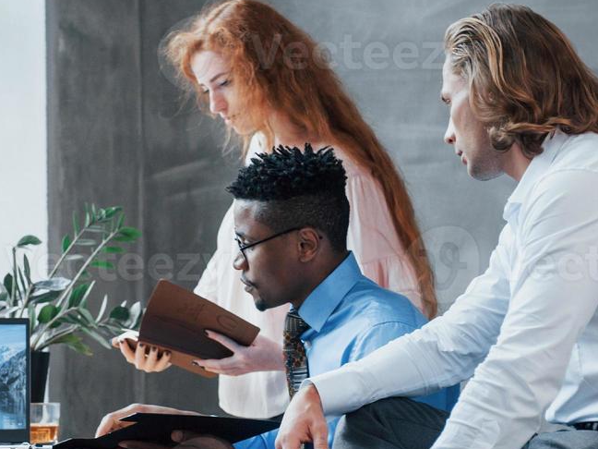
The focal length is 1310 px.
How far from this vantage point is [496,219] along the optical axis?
3.63 metres

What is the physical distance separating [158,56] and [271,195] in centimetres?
197

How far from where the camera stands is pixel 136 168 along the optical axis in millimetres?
3939

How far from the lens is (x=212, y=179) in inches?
156

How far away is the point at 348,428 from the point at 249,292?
44cm

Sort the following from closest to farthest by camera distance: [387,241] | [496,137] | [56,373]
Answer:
[496,137] < [387,241] < [56,373]

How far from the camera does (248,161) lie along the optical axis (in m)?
2.58

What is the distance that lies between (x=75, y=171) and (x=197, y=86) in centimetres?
88

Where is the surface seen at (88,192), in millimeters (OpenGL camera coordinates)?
(-595, 90, -3698)

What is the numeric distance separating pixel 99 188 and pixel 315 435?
2126 millimetres

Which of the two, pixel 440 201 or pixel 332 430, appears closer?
pixel 332 430

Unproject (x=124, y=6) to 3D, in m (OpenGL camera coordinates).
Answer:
(-0.53, 0.65, -3.97)

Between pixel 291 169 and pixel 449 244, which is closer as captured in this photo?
pixel 291 169

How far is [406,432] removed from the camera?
1.78m

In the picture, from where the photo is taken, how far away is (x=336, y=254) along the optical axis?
2118 mm

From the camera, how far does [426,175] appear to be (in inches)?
147

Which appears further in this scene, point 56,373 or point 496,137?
point 56,373

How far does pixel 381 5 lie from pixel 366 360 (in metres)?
2.17

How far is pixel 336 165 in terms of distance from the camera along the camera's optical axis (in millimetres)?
2224

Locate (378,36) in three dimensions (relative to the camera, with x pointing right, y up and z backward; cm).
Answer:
(23, 54, -382)

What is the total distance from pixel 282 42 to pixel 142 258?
4.55 feet

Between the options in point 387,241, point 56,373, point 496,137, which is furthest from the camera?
point 56,373

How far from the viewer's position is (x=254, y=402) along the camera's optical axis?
2630 millimetres
